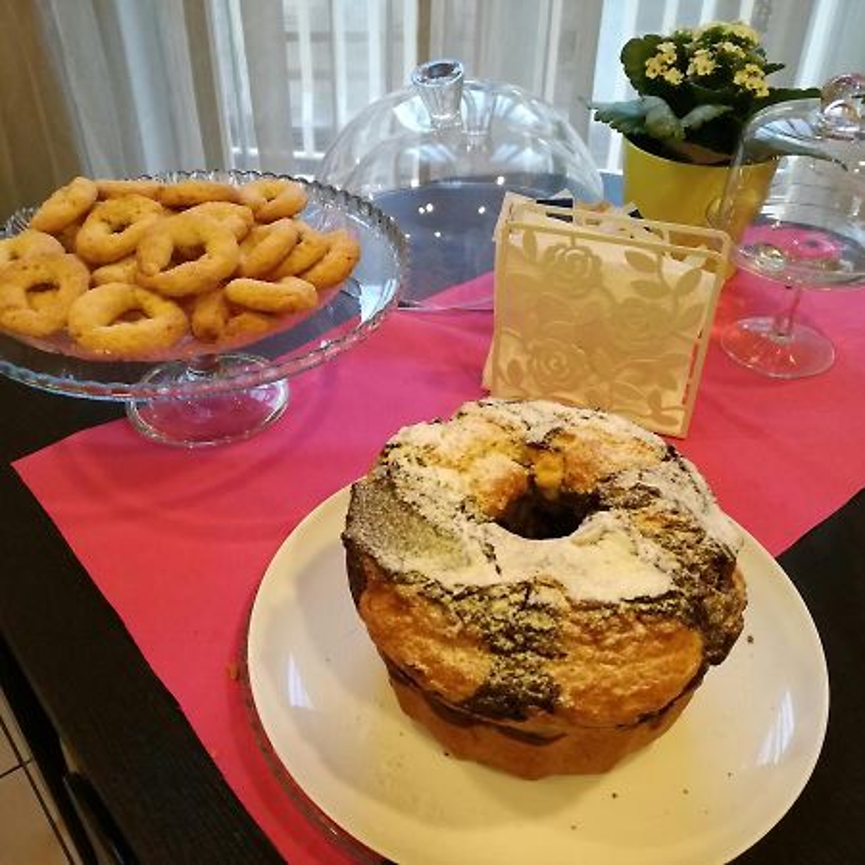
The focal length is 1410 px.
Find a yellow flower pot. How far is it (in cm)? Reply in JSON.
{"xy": [691, 189], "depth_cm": 120.3}
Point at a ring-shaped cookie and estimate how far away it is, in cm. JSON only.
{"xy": [116, 323], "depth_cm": 103.5}
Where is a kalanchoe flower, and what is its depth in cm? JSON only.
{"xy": [694, 91], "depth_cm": 118.4}
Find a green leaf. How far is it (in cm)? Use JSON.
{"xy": [621, 116], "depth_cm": 120.6}
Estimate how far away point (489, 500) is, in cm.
88.0
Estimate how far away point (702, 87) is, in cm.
118.4
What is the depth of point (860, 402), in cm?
113.4
